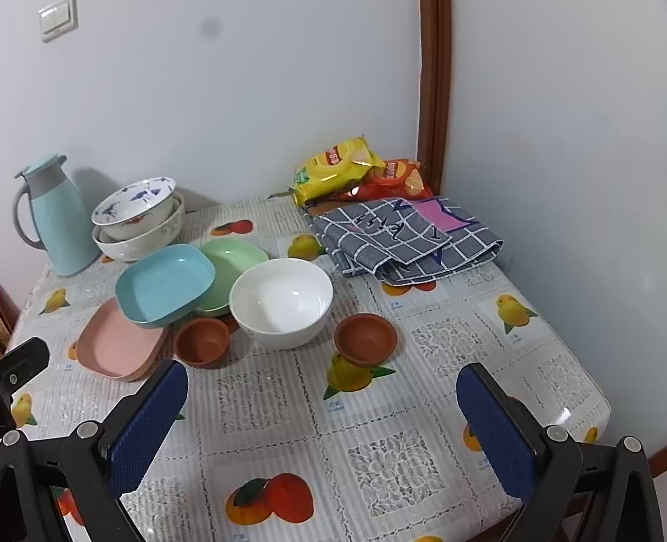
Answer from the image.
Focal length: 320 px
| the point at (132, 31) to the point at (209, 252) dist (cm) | 48.0 |
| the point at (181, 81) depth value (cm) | 49.0 |
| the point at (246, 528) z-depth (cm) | 20.8 |
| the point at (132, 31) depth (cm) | 38.3 |
